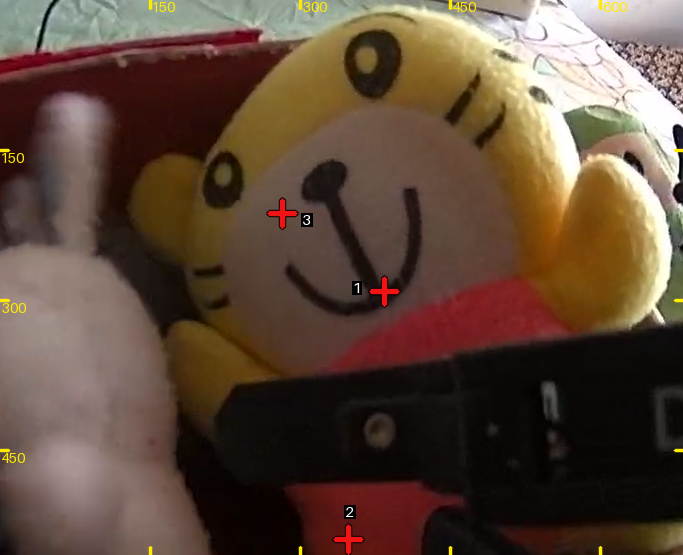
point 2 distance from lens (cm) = 14.8
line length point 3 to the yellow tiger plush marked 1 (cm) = 3.1
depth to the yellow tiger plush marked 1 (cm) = 15.7
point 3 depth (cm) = 16.8
